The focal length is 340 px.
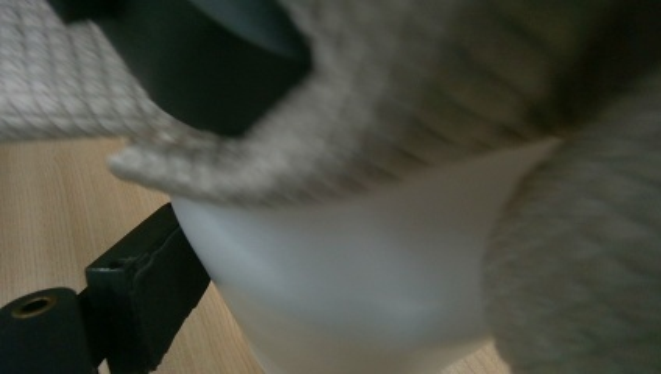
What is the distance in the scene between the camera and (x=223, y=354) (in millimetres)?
145

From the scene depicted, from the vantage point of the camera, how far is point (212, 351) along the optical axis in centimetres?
14.5

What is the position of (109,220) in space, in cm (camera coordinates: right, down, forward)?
(-11.8, 1.8, 18.2)

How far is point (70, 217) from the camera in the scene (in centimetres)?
18.2

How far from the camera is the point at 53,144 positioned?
8.39 inches

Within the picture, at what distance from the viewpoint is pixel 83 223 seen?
0.590 feet

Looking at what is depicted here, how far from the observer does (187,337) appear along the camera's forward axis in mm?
148

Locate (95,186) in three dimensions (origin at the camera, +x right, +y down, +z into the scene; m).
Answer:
(-0.135, -0.001, 0.195)

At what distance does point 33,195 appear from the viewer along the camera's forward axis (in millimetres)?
189

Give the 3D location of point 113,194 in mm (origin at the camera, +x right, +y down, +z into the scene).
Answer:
(-123, 3, 192)

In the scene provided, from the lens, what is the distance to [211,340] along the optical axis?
14.8cm

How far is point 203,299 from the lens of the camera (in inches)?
6.22
